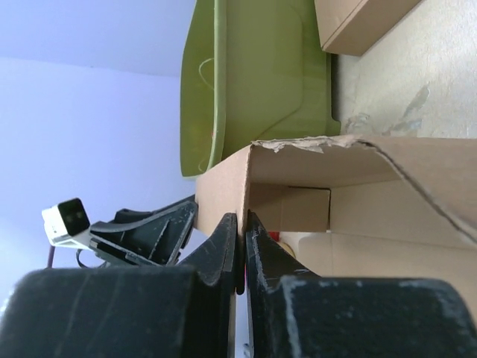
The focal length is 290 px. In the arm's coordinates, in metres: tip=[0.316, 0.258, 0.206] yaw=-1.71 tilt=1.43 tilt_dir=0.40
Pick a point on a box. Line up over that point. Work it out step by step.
Box: at (352, 25)
Spot straight below the gripper: right of the image
Error right in the image ~ -0.078 m
Error up in the image ~ 0.190 m
Image right, in the arm's axes = (cos(yaw), sin(yaw)) = (cos(-1.71), sin(-1.71)) = (-0.139, -0.990)
Image up, in the arm's axes = (-sin(yaw), cos(yaw)) = (0.990, -0.139)
Move = error right * image right + error up * image up = -0.078 * (-0.139, -0.990) + 0.190 * (0.990, -0.139) = (0.199, 0.051) m
New position = tip + move = (0.316, 0.258) + (0.199, 0.051) = (0.515, 0.309) m
Length of the move = sqrt(0.199**2 + 0.051**2) = 0.205 m
Lined up before moving (within 0.02 m)? 0.205 >= 0.02, so no
